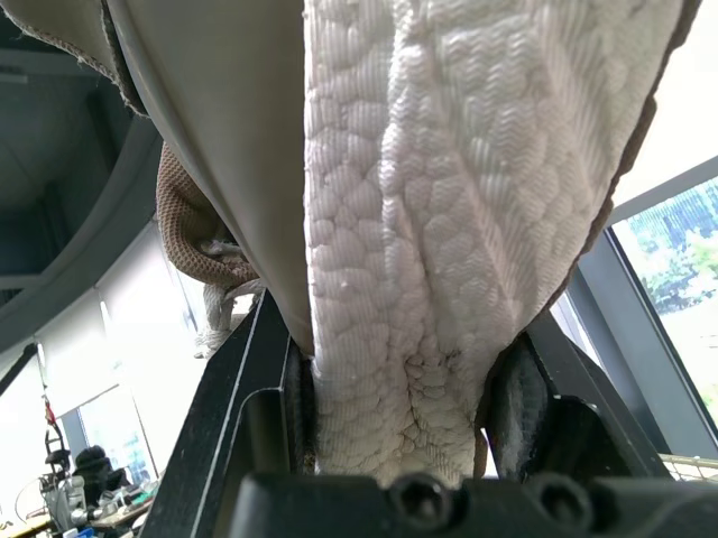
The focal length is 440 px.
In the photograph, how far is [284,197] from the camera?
0.205 ft

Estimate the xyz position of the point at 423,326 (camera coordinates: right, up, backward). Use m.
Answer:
(0.009, -0.009, -0.065)

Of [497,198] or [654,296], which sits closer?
[497,198]

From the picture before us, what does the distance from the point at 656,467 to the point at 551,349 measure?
2.2cm

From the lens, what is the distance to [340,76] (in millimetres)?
58

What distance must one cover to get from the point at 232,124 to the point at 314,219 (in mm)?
18

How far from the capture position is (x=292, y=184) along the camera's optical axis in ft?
0.203

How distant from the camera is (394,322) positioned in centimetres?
6.3

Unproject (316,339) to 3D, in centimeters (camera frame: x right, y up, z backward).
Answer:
(-0.6, -1.0, -6.5)

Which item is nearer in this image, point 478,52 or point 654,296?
point 478,52

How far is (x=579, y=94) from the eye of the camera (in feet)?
0.204

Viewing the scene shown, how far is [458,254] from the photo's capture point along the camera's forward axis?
0.191ft

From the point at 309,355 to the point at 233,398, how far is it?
0.015m

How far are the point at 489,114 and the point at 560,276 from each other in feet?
0.084

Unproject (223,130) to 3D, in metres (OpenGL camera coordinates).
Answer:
(-0.019, 0.020, -0.062)

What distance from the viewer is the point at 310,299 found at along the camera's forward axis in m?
0.066

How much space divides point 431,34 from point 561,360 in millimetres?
51

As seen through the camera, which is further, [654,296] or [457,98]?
[654,296]

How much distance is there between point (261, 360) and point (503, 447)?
1.73 inches

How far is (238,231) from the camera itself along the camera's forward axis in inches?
2.57

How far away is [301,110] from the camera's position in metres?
0.061
